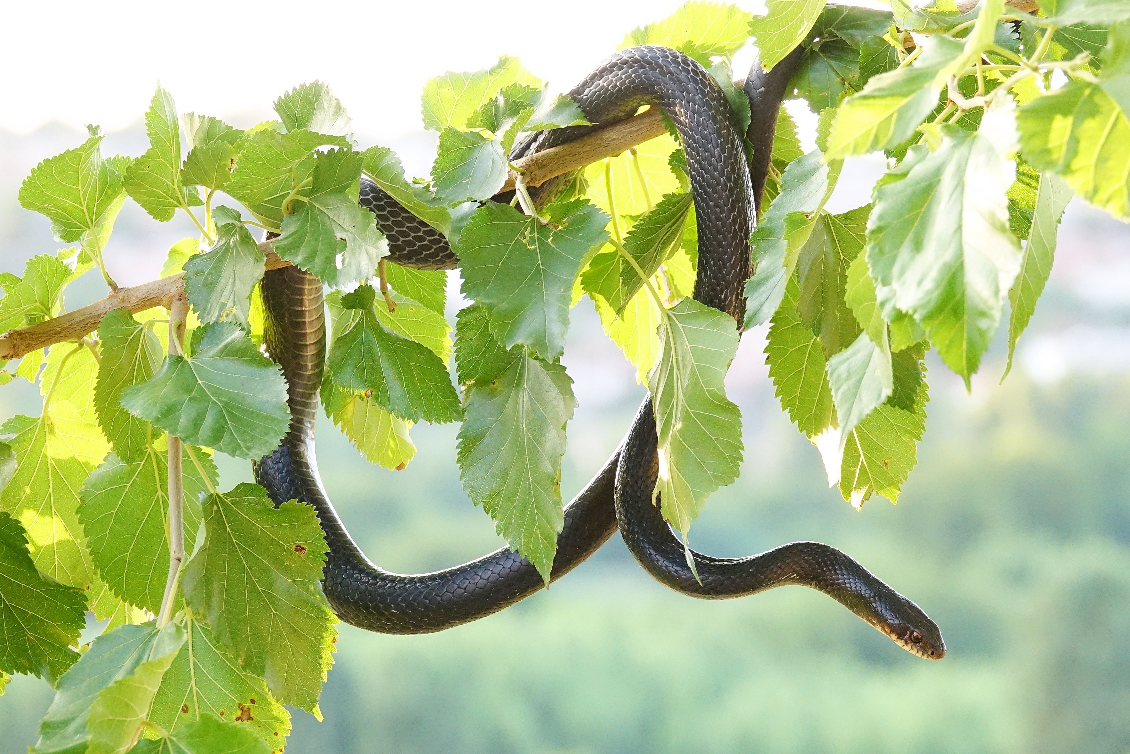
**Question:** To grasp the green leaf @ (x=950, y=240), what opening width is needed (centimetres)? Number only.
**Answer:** 7.9

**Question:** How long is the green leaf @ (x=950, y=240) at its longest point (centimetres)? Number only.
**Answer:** 14.0

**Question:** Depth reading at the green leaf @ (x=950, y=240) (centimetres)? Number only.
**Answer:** 68.7

